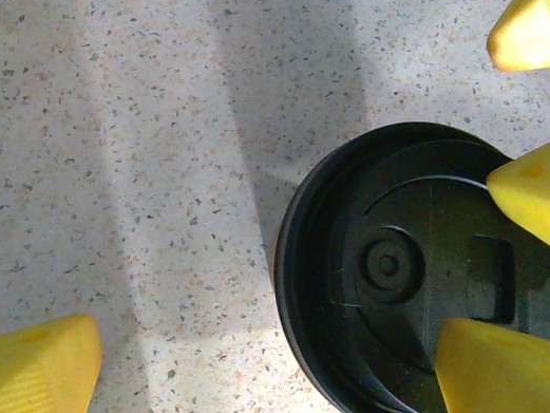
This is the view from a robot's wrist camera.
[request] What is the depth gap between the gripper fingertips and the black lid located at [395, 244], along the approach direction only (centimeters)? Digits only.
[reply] 2.1
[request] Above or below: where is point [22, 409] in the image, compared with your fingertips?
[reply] below
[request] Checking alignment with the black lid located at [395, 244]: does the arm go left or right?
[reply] right
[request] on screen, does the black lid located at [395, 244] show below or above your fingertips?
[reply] above
